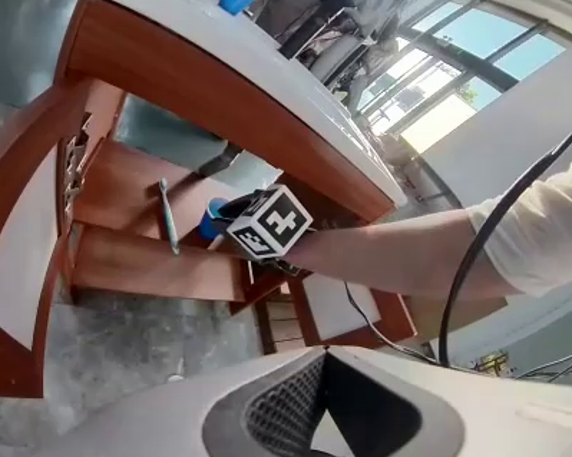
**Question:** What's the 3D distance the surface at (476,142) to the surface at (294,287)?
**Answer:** 266.9 centimetres.

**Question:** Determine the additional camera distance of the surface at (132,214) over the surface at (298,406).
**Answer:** 31.3 centimetres.

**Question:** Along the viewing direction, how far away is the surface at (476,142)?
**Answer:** 178.4 centimetres.

